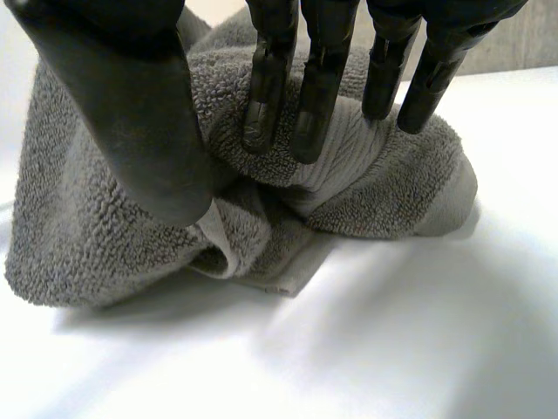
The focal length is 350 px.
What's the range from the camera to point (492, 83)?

It's 52.5 cm away.

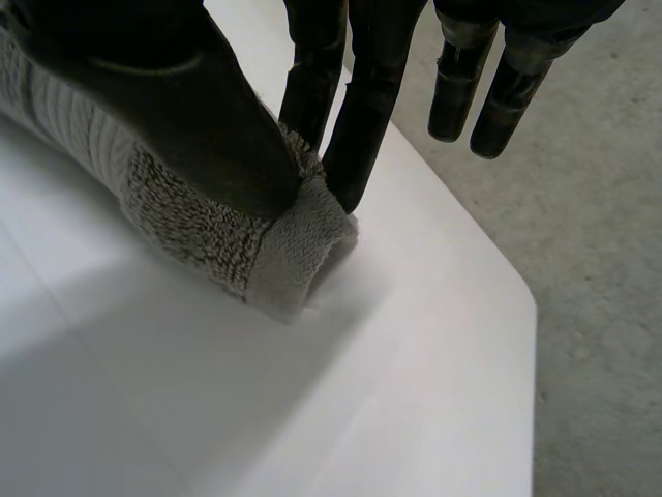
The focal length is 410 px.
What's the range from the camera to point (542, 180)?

It's 54.3 cm away.

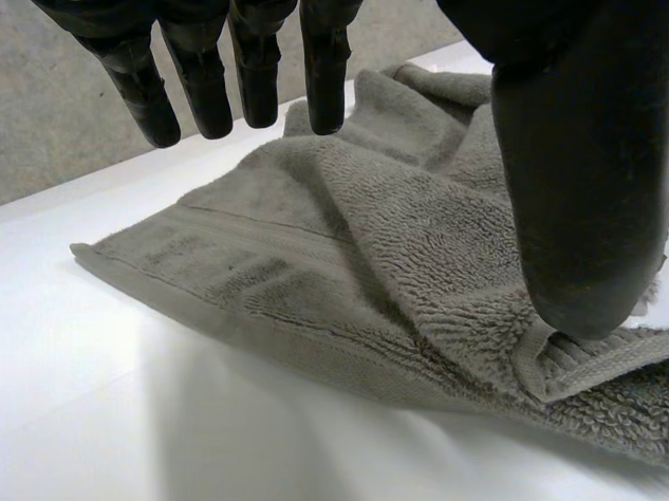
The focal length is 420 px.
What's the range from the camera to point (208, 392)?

It's 19.3 cm away.

